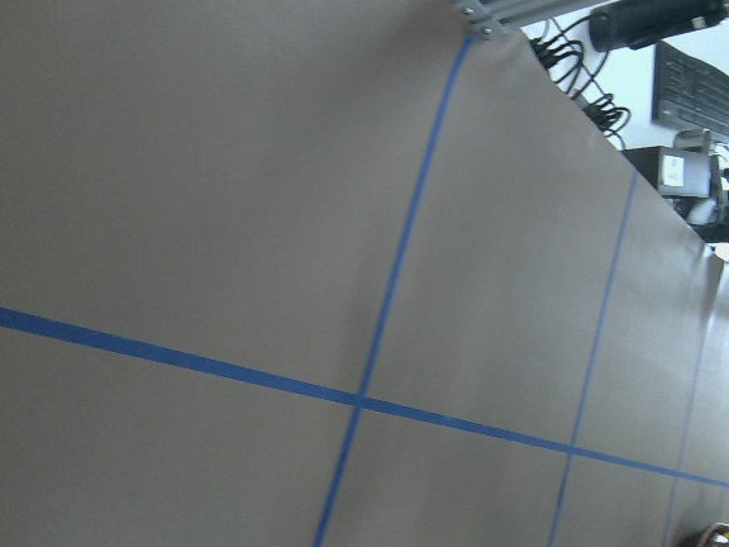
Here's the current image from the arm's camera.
estimated depth of point (568,366):
771 mm
depth reading for point (304,510):
485 mm
camera depth of point (194,201):
404 mm
more distant: point (675,128) or point (194,376):
Point (675,128)
point (37,146) depth value:
337 mm
depth of point (401,296):
548 mm
point (194,201) → point (37,146) length:
99 mm
